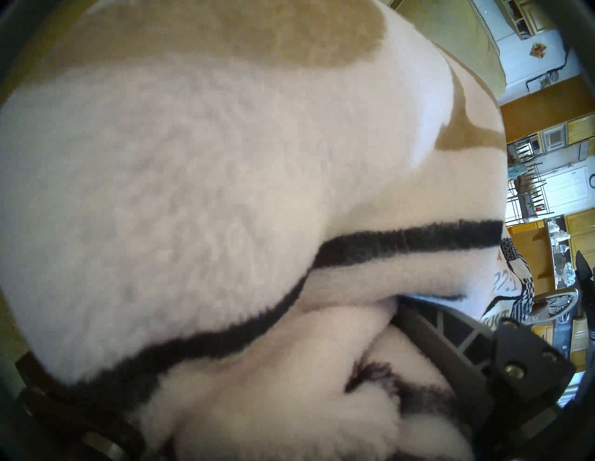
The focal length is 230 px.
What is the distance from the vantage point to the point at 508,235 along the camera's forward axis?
38.7 cm

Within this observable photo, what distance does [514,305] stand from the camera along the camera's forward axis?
33.8cm

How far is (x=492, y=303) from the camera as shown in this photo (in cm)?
28.9

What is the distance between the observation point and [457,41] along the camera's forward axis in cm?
49.0

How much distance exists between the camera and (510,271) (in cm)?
33.0

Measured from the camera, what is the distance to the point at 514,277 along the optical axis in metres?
0.322

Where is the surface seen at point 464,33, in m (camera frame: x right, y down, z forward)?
(0.474, -0.560, 0.471)

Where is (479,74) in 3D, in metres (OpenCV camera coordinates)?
(0.596, -0.513, 0.583)

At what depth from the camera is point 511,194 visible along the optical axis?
2.962 m

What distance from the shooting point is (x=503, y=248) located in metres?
0.367

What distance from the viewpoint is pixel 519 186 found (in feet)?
8.427
